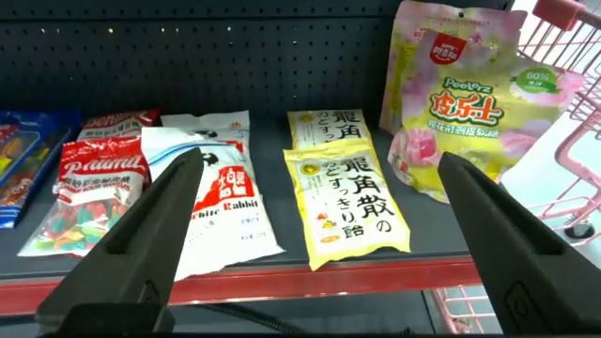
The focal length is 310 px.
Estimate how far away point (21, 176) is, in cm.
39.5
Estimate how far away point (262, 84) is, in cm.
47.3
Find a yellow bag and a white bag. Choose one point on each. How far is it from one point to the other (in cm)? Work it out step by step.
Yellow bag: at (352, 192), depth ≈ 37.2 cm
White bag: at (221, 203), depth ≈ 33.1 cm
Gap across the image ≈ 14.7 cm
Depth gap = 37.2 − 33.1 = 4.1 cm
Straight-line distance = √(gap across the image² + depth gap²) = √(14.7² + 4.1²) = 15.3 cm
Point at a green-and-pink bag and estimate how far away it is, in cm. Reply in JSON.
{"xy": [461, 94], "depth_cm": 32.6}
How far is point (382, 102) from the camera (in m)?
0.505
